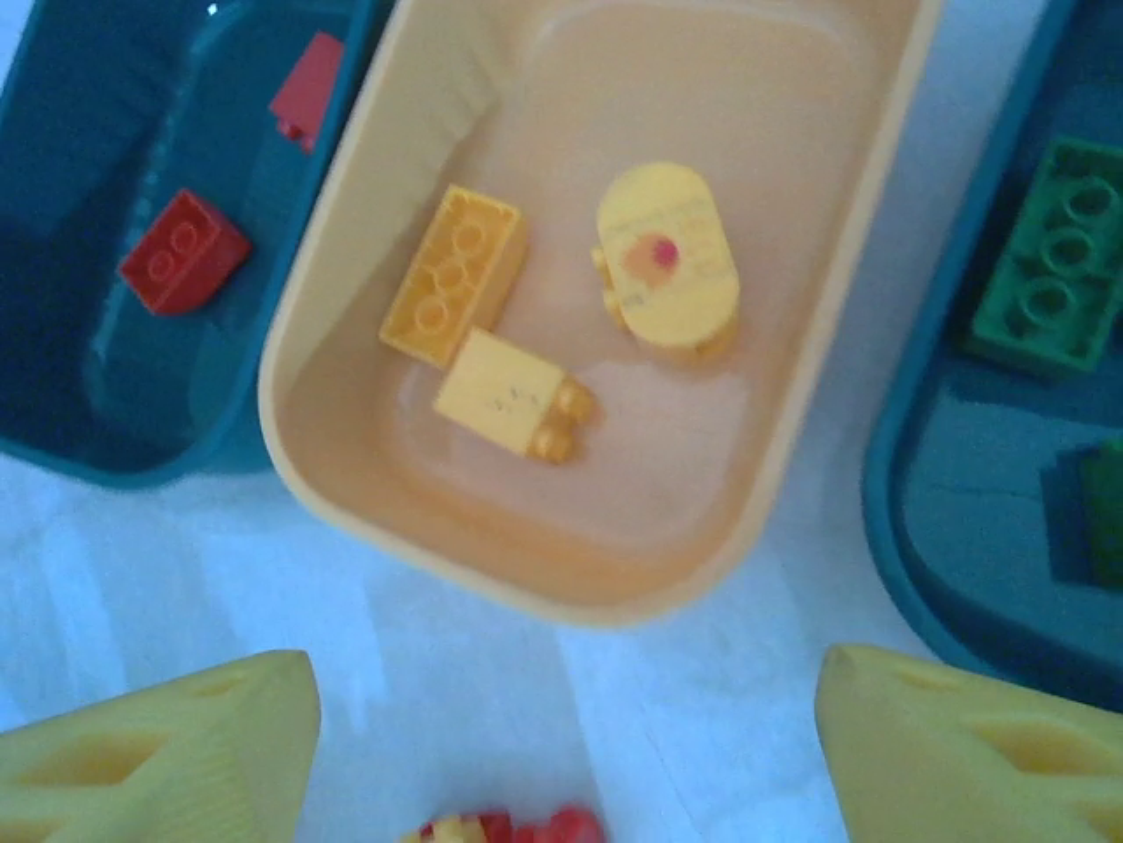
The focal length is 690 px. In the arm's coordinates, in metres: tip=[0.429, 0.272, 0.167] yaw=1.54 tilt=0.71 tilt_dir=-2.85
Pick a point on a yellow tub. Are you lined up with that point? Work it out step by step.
Yellow tub: at (615, 606)
Going straight down, the gripper lands at: (652, 630)
Error right in the picture: about -0.009 m
Error up in the picture: about 0.006 m
Picture right, in the arm's axes = (cos(yaw), sin(yaw)) = (cos(1.54), sin(1.54)) = (0.031, 1.000)
Picture up, in the arm's axes = (-sin(yaw), cos(yaw)) = (-1.000, 0.031)
Move = error right * picture right + error up * picture up = -0.009 * (0.031, 1.000) + 0.006 * (-1.000, 0.031) = (-0.006, -0.009) m
Target = tip + move = (0.429, 0.272) + (-0.006, -0.009) = (0.423, 0.263) m
Length of the move = sqrt((-0.006)^2 + (-0.009)^2) = 0.011 m
Lined up (within 0.02 m)? 0.011 < 0.02, so yes
